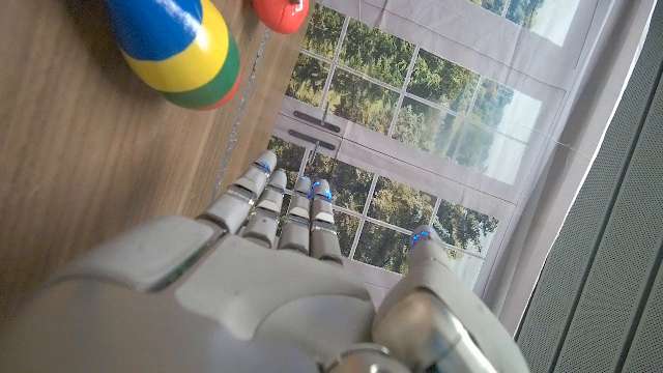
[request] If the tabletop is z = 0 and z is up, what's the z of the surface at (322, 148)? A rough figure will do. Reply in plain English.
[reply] The surface at (322, 148) is 0.13 m above the tabletop.
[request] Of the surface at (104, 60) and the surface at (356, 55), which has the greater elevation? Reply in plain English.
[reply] Of the surface at (104, 60) and the surface at (356, 55), the surface at (356, 55) is higher.
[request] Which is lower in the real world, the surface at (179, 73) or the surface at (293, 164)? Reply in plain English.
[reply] Of the surface at (179, 73) and the surface at (293, 164), the surface at (179, 73) is lower.
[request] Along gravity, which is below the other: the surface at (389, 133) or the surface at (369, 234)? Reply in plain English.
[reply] The one that's lower is the surface at (389, 133).
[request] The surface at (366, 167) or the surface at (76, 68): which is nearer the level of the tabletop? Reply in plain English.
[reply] Of the surface at (366, 167) and the surface at (76, 68), the surface at (76, 68) is lower.
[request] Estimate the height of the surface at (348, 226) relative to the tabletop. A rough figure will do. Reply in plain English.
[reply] Measured up from the tabletop, the surface at (348, 226) is at 0.27 m.
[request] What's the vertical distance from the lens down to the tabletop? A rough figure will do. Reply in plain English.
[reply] The lens's height over the tabletop is 0.12 m.
